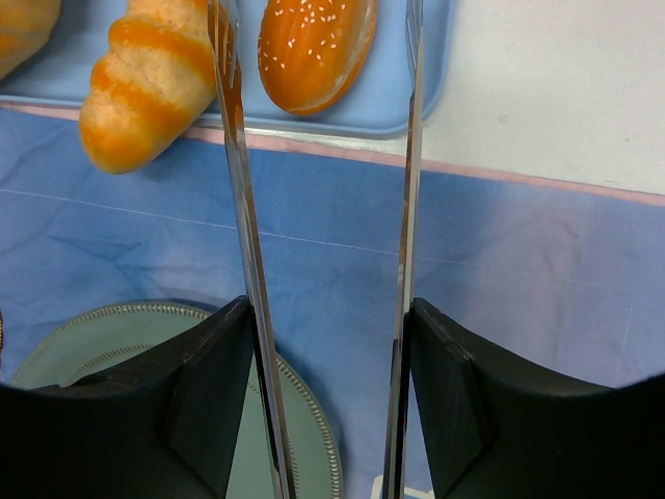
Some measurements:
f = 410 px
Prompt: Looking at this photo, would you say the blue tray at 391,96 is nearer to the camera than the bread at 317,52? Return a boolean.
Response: false

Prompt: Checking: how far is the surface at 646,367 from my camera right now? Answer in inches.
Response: ~9.0 in

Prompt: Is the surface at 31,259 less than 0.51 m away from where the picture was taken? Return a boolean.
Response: true

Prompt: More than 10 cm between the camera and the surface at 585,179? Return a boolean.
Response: true

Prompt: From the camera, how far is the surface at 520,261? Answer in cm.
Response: ~22.8 cm

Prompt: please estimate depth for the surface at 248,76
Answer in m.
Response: ~0.231 m

